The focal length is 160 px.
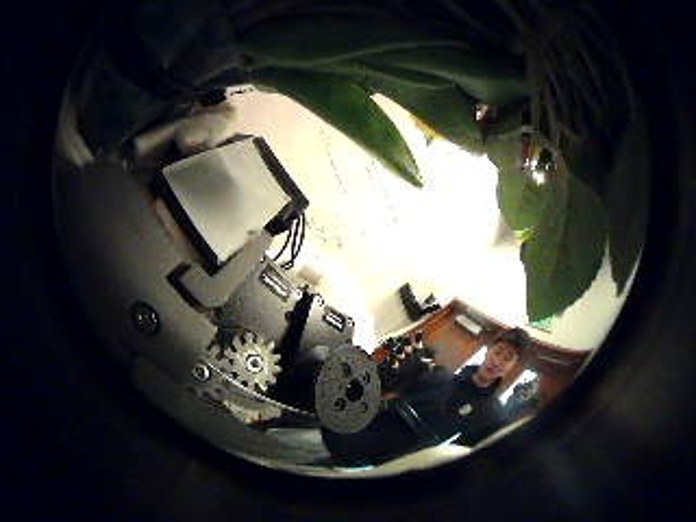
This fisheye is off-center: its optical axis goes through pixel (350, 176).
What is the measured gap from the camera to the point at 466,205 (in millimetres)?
1313

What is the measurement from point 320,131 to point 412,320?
5.625 ft

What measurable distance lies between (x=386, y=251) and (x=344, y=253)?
299 millimetres

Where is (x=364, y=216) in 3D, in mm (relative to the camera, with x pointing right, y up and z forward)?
(95, -273, 1103)

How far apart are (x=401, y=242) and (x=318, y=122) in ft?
3.437

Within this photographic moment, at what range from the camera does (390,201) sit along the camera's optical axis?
115.0 centimetres

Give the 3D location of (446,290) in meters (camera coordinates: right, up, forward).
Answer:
(0.887, -1.048, 1.174)

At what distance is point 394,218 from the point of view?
1.142 metres

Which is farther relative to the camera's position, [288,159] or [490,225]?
[490,225]

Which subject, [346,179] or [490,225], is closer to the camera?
[346,179]

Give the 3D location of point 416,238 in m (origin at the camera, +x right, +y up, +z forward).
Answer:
(0.505, -0.473, 1.162)

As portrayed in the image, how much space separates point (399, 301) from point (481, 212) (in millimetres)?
1173

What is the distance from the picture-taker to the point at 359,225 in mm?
1090

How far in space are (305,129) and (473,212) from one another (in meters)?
1.648

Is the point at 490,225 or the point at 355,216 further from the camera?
the point at 490,225

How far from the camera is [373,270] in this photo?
1069 mm

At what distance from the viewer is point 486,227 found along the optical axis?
137.4cm

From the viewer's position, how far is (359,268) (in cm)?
105.4

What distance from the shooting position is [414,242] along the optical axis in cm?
115.3

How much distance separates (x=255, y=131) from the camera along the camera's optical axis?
1032 millimetres

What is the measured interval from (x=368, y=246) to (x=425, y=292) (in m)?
0.701
